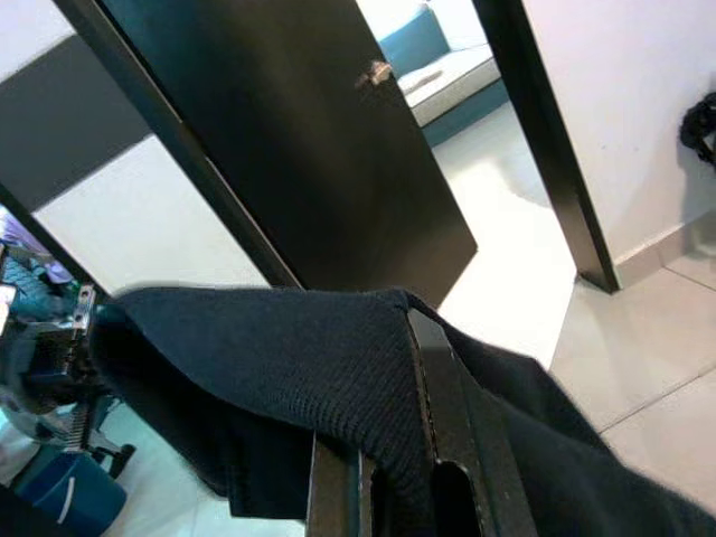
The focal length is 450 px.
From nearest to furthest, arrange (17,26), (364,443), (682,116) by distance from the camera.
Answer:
(364,443) → (17,26) → (682,116)

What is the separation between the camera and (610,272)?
1201 mm

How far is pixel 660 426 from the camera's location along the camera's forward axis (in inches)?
35.01

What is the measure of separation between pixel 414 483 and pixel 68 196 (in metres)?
1.026

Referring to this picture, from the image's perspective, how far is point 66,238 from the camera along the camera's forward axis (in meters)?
0.914

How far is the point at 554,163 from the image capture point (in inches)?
45.01

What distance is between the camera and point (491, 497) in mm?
61

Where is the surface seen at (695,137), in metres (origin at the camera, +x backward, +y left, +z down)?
(-1.038, -0.775, -0.285)

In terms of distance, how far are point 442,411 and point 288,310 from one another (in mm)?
42

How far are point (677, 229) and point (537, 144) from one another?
0.427 metres

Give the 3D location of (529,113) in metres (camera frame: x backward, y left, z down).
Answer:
(-1.112, -0.421, -0.364)

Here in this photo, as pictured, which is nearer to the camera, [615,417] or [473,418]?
[473,418]

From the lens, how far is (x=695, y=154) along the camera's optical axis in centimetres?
111.3

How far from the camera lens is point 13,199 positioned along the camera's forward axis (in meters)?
0.857

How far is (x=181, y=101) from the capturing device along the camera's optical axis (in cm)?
92.3

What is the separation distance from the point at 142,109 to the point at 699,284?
131.6 centimetres
